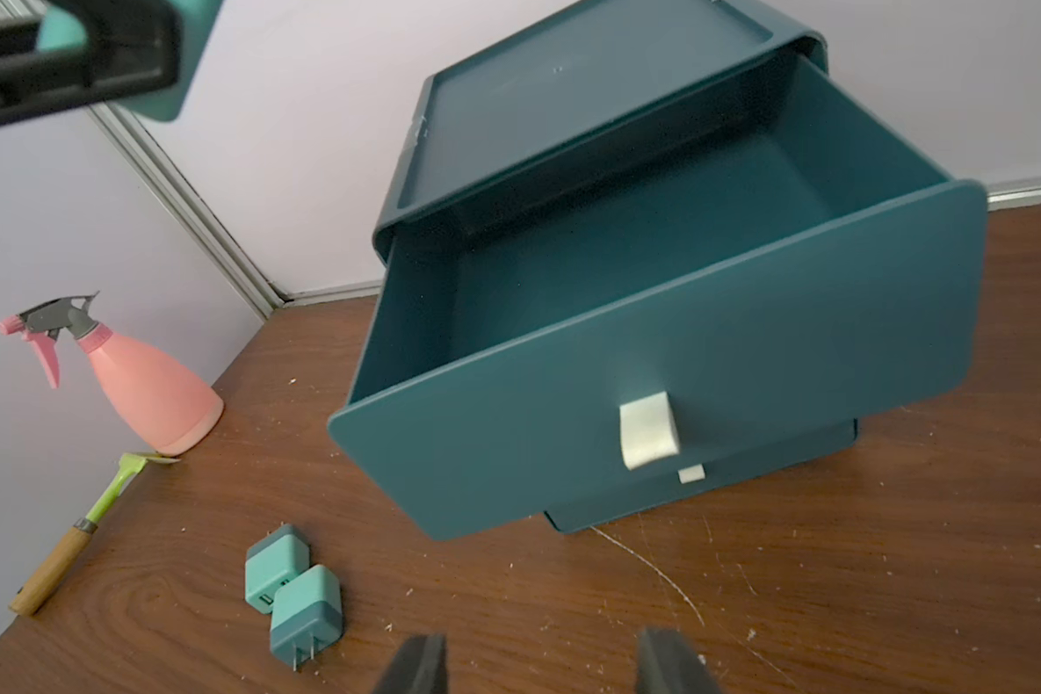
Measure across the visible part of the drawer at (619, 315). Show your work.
Physical span ≈ 18.0 cm
Edge pixels: (332, 418), (979, 187)
Span in the image = sqrt((979 - 332)^2 + (418 - 187)^2) = 687 px
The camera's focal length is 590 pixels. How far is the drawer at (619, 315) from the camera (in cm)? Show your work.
Depth = focal length * physical span / span in the image = 590 * 18.0 / 687 = 15.5 cm
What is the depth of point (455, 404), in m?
0.18
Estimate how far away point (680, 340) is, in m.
0.17
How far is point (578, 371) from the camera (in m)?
0.17
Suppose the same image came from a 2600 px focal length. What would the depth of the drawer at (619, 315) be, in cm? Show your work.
Depth = focal length * physical span / span in the image = 2600 * 18.0 / 687 = 68.1 cm
